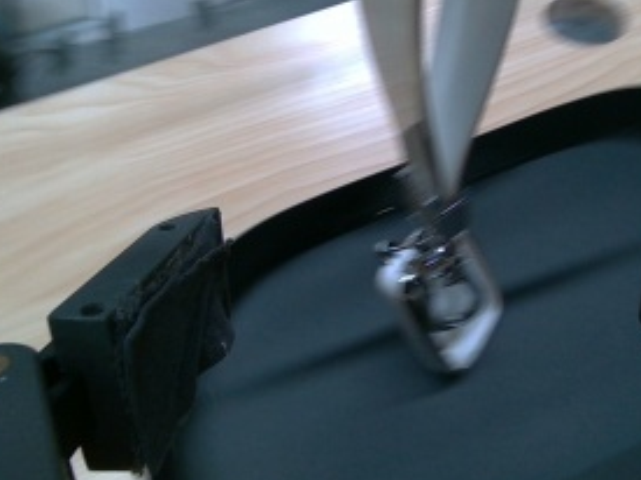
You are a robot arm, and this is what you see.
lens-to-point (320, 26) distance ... 31.9 cm.
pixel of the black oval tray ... (614, 439)
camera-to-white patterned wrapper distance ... White patterned wrapper not visible.
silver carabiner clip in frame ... Y.
